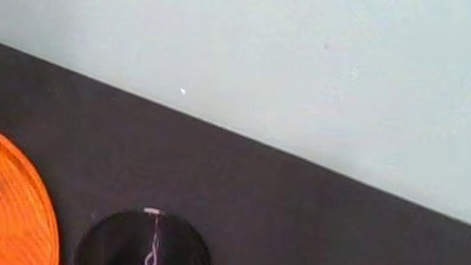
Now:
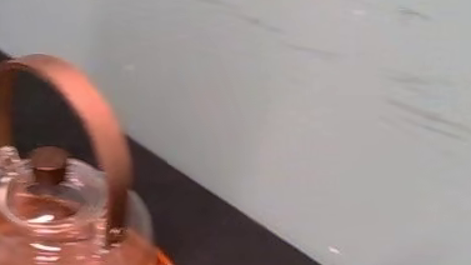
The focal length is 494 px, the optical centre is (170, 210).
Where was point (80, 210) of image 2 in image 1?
out of view
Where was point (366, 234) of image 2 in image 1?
[207, 61]
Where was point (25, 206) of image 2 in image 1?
out of view
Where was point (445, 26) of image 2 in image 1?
out of view
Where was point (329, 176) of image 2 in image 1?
[156, 6]
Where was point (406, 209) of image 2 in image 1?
[237, 20]
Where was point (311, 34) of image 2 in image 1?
out of view
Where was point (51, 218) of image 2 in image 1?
out of view
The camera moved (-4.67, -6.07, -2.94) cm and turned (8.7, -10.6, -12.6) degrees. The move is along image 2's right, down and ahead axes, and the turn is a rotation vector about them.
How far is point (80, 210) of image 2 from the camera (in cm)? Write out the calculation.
In image 1: out of view, so can't triangulate
Depth by eye ~ 32.2 cm
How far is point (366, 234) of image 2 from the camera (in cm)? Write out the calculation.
In image 1: (207, 61)
Lens distortion: small
Without the rotation = (207, 61) rotated by (-8.7, 10.6, 12.6) degrees = (322, 157)
Shift in y = 157 - 234 = -77 px
Pixels from centre = 157 - 210 = -53 px
Depth = (focal length * move down - pixels from centre * move ahead) / shift = (494 * (-6.07) - (-53) * (-2.94)) / (-77) = (-2998.58 - 155.82) / (-77) = -3154.4 / (-77) = 41.0 cm
